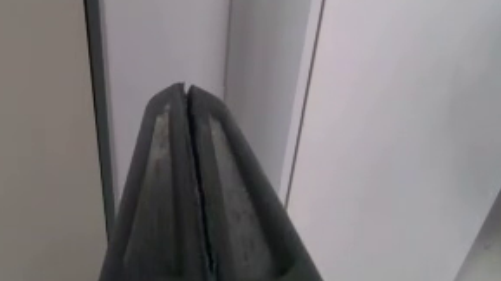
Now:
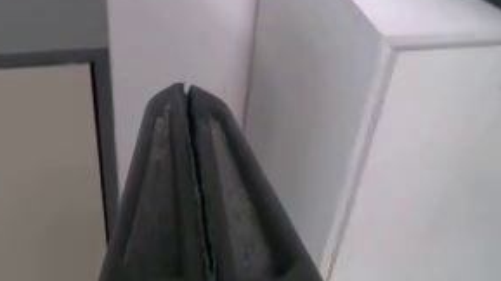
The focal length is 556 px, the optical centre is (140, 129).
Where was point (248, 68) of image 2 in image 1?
out of view
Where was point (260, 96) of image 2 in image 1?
out of view
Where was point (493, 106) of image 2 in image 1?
out of view
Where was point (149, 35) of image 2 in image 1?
out of view
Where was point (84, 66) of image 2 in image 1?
out of view
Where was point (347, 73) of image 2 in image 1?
out of view
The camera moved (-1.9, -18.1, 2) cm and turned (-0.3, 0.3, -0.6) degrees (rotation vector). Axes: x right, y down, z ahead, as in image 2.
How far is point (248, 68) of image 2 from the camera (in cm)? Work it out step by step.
Match in image 1: out of view, so can't triangulate
Depth by eye ≈ 76.8 cm
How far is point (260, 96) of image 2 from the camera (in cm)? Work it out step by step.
Match in image 1: out of view, so can't triangulate
Depth by eye ≈ 70.9 cm
